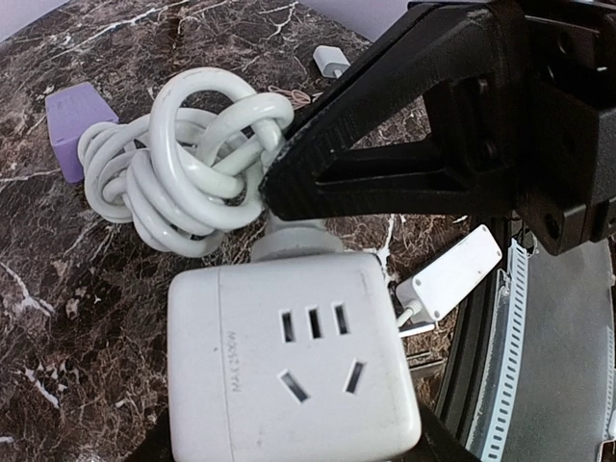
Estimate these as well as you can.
Measured from the camera, the surface at column 340, row 391 is 6 cm away.
Measured from the camera, the surface at column 262, row 354 is 7 cm away.
Measured from the camera, the socket near column 288, row 357 is 7 cm away.
Measured from the camera, the plug near column 294, row 238 is 10 cm away.
